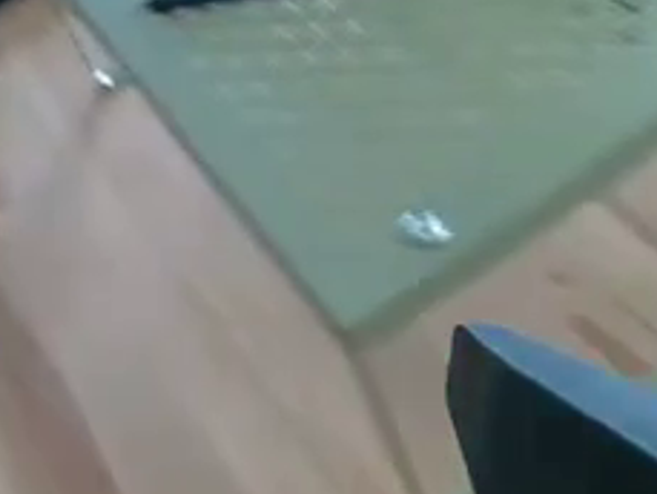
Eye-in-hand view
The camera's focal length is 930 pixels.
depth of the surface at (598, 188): 226 millimetres
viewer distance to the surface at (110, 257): 438 millimetres
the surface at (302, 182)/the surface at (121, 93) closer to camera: the surface at (302, 182)
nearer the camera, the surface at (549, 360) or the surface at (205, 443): the surface at (549, 360)
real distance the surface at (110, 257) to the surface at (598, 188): 269 millimetres
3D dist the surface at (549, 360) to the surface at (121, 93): 437 millimetres
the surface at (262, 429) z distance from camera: 370 millimetres
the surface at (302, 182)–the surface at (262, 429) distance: 160 millimetres
